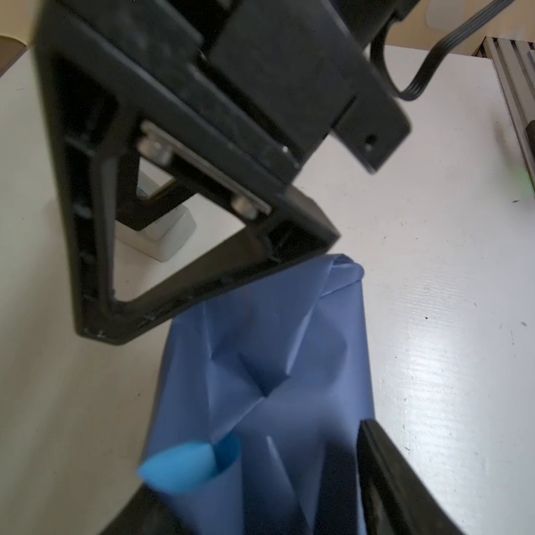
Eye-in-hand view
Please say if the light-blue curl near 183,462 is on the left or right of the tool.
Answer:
left
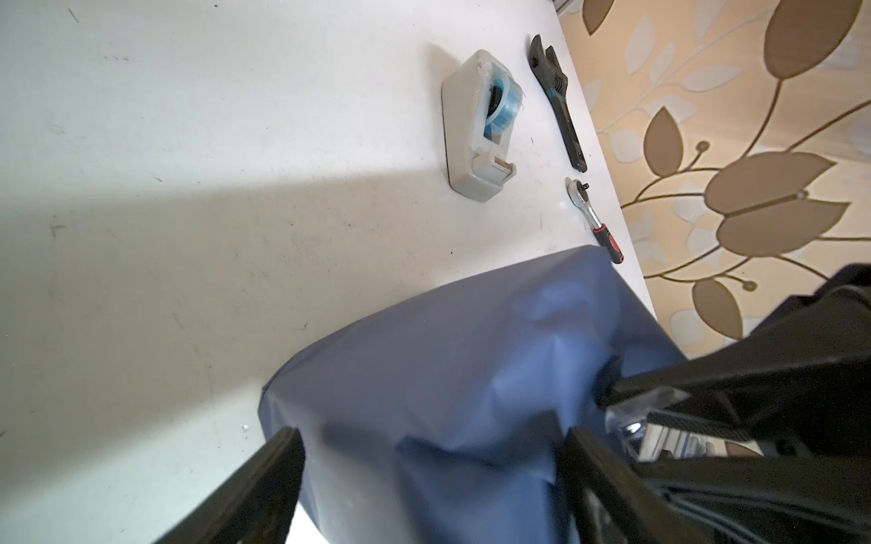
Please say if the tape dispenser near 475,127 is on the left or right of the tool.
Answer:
right
